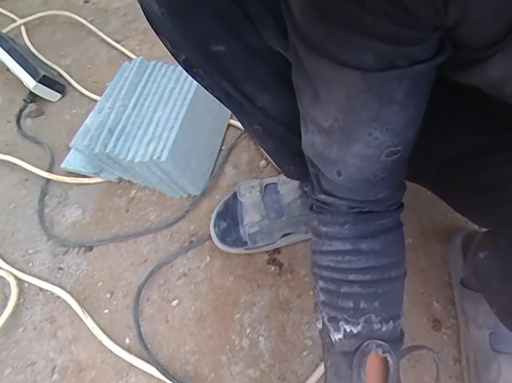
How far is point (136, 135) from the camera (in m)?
0.567
